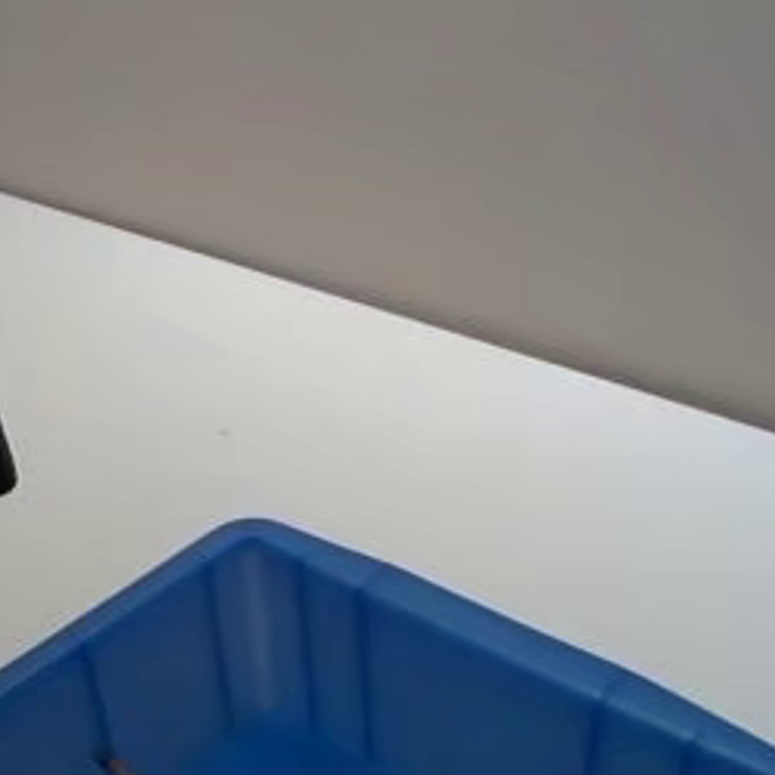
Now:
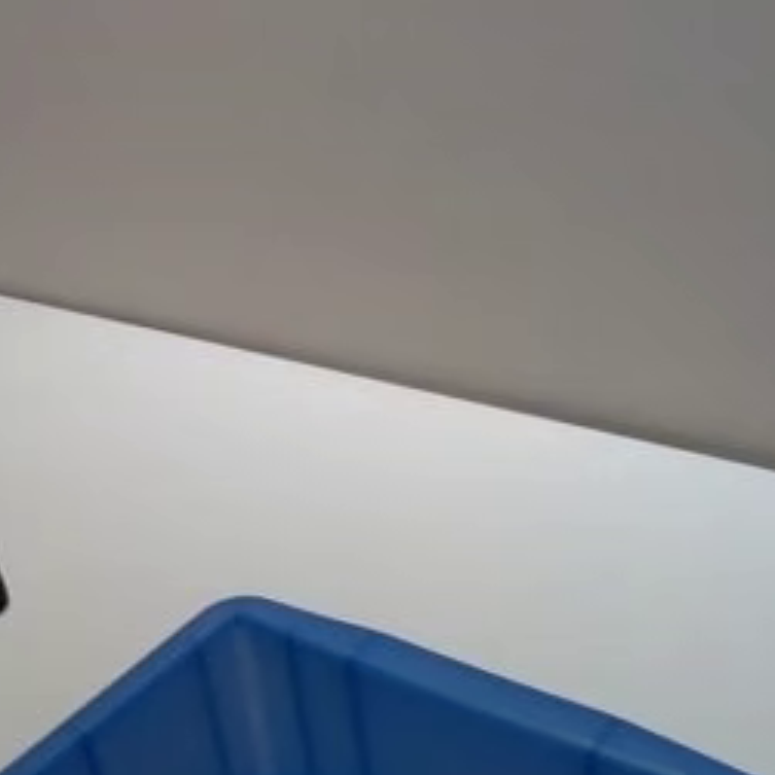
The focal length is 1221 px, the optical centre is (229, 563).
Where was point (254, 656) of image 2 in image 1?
[263, 579]
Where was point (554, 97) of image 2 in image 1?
[624, 30]
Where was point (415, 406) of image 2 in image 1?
[447, 343]
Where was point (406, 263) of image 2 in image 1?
[451, 195]
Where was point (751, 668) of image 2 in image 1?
[768, 637]
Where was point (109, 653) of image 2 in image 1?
[114, 565]
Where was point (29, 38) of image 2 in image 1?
out of view
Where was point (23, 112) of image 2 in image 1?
[70, 6]
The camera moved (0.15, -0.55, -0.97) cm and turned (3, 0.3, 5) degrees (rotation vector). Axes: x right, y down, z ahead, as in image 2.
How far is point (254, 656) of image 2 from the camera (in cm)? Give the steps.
In image 1: (263, 579)
Lens distortion: small
Corrected for the turn = (263, 579) rotated by (-3, -0.3, -5) degrees = (261, 640)
Disparity in y = 640 − 656 = -16 px
Pixels from centre = 640 − 563 = 77 px
Depth = (focal length × move down − pixels from centre × move ahead) ÷ disparity = (1221 × (-0.55) − 77 × (-0.97)) ÷ (-16) = (-671.55 − (-74.69)) ÷ (-16) = -596.86 ÷ (-16) = 37.3 cm
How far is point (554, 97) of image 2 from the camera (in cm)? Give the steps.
In image 1: (624, 30)
Lens distortion: small
Corrected for the turn = (624, 30) rotated by (-3, -0.3, -5) degrees = (564, 74)
Disparity in y = 74 − 97 = -23 px
Pixels from centre = 74 − 563 = -489 px
Depth = (focal length × move down − pixels from centre × move ahead) ÷ disparity = (1221 × (-0.55) − (-489) × (-0.97)) ÷ (-23) = (-671.55 − 474.33) ÷ (-23) = -1145.88 ÷ (-23) = 49.8 cm
